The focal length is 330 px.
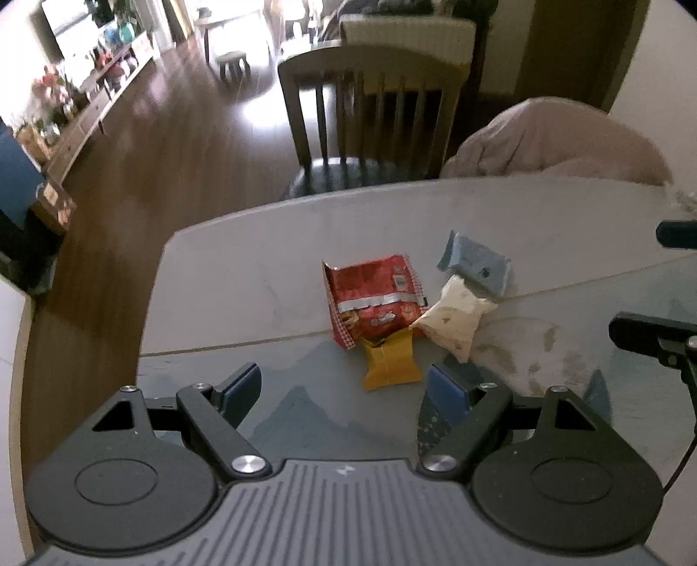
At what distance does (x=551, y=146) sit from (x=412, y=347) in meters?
0.57

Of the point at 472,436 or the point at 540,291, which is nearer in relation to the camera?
the point at 472,436

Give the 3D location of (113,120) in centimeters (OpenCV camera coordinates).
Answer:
(-201.7, -150.4, 203.6)

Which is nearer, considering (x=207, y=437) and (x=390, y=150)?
(x=207, y=437)

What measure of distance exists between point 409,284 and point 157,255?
138.2cm

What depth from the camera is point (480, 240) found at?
1.243 ft

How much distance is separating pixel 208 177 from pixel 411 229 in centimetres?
150.7

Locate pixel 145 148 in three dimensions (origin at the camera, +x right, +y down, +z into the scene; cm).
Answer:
(-135.0, -97.6, 176.5)

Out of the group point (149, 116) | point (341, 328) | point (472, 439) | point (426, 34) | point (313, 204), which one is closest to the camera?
point (472, 439)

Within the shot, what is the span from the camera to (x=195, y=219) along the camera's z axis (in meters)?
1.42

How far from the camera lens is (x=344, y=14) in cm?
125.2

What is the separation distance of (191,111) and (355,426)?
2.47 metres

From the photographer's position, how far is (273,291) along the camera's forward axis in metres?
0.36

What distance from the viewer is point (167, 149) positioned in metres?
1.73

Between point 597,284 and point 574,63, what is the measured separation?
217.7 centimetres

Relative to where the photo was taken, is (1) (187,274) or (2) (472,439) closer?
(2) (472,439)

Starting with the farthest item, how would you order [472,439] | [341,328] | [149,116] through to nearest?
[149,116] > [341,328] > [472,439]

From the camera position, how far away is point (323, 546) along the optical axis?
37mm

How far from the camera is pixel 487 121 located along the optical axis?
1610mm

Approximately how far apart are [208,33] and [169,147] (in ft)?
5.07

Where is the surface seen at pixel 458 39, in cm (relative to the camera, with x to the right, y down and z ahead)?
(59.6, -131.1, 123.7)

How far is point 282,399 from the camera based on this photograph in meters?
0.31

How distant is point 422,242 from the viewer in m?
0.38
